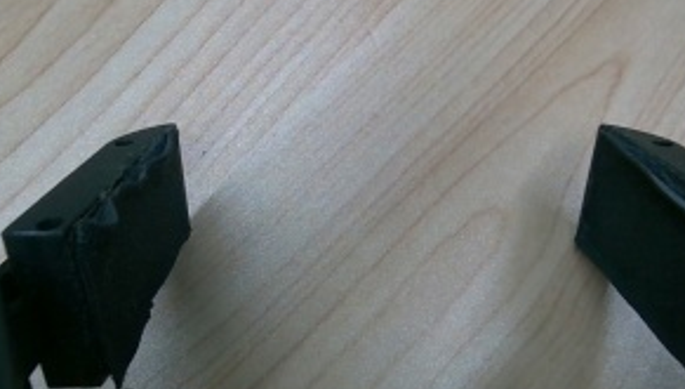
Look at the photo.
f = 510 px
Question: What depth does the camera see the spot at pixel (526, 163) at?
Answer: approx. 10.6 cm

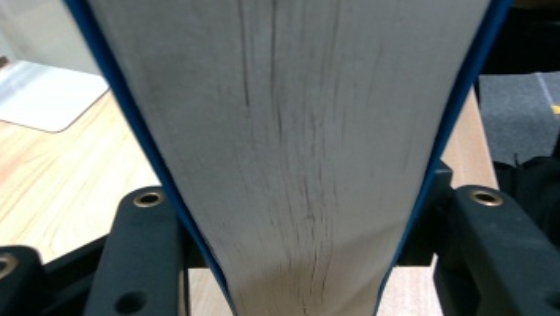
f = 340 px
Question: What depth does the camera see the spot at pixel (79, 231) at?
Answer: approx. 22.6 cm

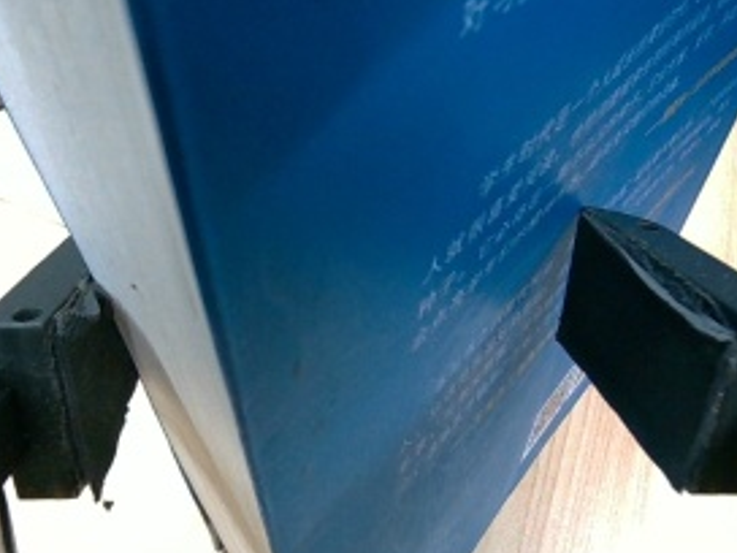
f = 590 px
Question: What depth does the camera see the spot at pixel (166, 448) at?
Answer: approx. 20.2 cm

